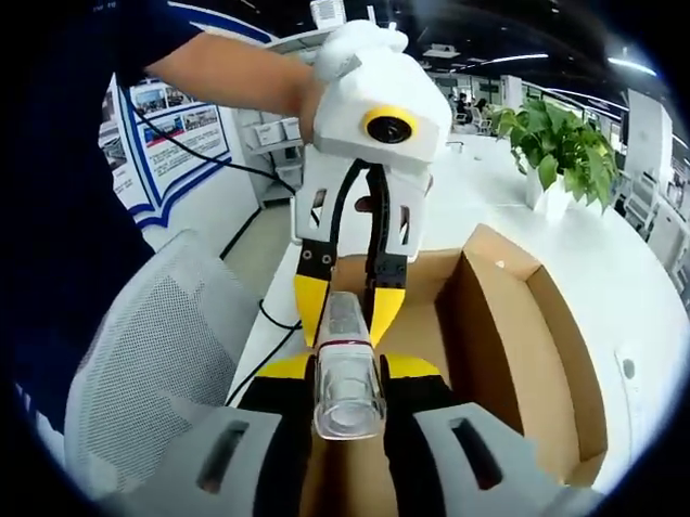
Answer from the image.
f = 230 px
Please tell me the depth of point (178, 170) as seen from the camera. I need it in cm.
Roughly 122.4 centimetres.
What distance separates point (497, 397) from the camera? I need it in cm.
Point (497, 397) sits about 13.0 centimetres away.
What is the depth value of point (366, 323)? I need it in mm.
The camera is 146 millimetres from point (366, 323).
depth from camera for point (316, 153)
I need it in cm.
Maybe 13.5 centimetres.
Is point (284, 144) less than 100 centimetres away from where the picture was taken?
no
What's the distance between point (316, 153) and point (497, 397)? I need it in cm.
About 23.2 centimetres apart.
